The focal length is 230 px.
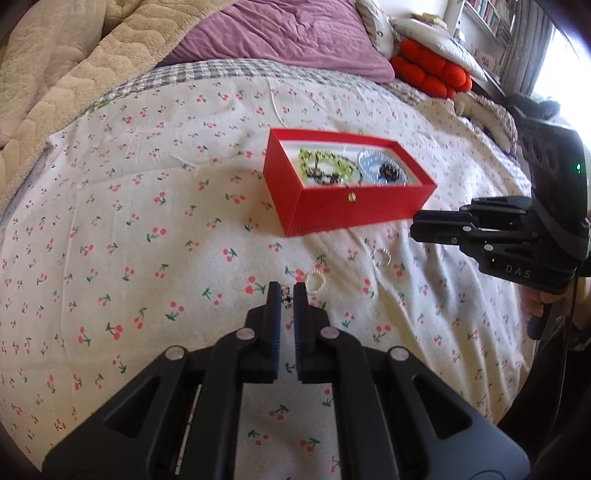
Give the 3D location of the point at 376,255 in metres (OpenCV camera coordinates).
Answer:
(0.088, 0.022, 0.208)

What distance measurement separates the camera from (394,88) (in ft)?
2.020

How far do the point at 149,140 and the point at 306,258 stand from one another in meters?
0.233

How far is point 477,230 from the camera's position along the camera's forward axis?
0.397 ft

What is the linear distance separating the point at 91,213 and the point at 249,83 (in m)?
0.306

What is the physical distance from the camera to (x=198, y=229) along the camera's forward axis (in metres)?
0.178

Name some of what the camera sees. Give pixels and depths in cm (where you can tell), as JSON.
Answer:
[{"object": "clear ring", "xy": [382, 256]}, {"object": "pearl ring", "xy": [316, 282]}, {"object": "green bead bracelet", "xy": [325, 164]}, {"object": "red box", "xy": [332, 212], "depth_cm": 19.4}, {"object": "small dark earring", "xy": [286, 297]}]

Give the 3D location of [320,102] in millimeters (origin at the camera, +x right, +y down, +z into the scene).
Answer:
(63, -241, 368)

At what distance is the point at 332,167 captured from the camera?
21.8cm

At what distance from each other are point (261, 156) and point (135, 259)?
0.176 m

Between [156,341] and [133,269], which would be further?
[133,269]

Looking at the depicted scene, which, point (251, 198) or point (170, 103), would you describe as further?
point (170, 103)

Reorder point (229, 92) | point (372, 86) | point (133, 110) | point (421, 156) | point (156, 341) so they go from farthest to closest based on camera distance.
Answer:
point (372, 86)
point (421, 156)
point (229, 92)
point (133, 110)
point (156, 341)

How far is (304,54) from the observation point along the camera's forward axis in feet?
1.646

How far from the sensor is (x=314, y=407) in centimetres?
11.8

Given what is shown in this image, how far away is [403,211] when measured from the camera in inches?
9.25

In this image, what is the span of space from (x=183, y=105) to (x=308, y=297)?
0.315 m

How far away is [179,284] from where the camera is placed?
145 millimetres
